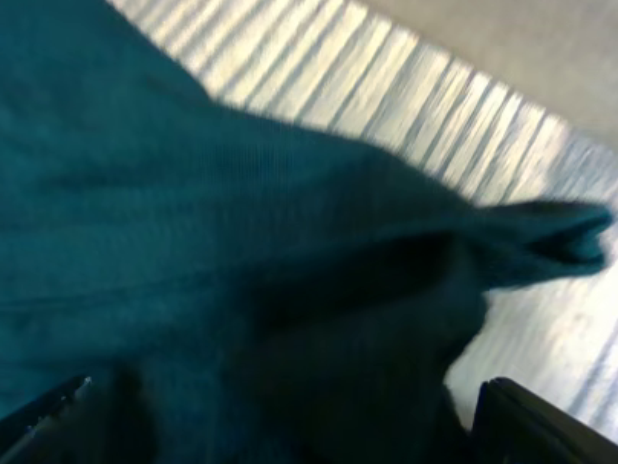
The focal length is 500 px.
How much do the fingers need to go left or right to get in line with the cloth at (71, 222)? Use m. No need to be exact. left by 0.05 m
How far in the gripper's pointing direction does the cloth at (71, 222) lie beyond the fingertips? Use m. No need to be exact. 0.03 m
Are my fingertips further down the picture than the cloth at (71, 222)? yes
